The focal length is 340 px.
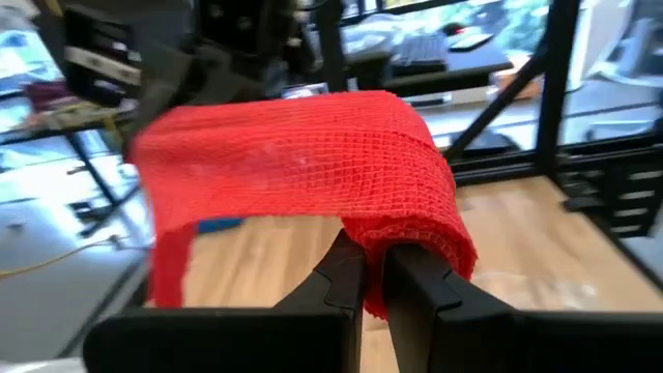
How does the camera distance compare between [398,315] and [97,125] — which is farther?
[97,125]

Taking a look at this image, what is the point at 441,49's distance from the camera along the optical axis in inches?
40.04

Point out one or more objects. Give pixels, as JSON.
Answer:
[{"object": "bandage", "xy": [310, 165]}]

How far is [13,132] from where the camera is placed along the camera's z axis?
208.2 cm

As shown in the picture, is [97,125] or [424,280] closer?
[424,280]

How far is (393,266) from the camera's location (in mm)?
82

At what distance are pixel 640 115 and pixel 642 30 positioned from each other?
0.421 metres

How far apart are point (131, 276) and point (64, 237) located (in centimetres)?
103.9

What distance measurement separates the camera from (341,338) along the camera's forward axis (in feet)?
0.117

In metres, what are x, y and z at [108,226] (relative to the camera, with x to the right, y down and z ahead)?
(-1.785, 0.288, 2.614)

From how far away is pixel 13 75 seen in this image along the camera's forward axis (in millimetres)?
3030

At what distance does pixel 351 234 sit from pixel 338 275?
0.085ft

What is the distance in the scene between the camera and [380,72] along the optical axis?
3.096 feet

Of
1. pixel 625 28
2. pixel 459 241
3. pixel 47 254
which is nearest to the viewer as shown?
pixel 459 241

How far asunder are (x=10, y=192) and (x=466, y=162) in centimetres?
463.2

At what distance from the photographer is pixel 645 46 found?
1.491 m

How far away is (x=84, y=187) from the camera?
3.184m

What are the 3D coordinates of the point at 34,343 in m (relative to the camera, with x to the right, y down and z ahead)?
(-1.560, 0.799, 1.725)
